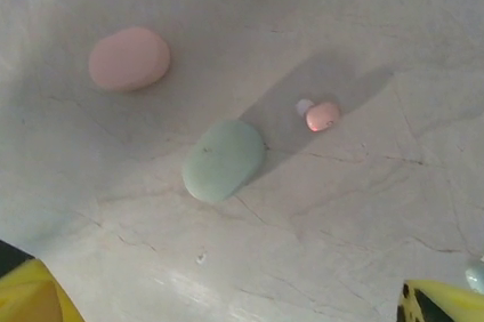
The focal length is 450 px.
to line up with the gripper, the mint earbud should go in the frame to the left.
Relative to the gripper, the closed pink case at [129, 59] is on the left.
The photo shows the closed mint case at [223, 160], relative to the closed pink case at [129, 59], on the right.
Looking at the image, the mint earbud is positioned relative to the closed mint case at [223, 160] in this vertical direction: down.
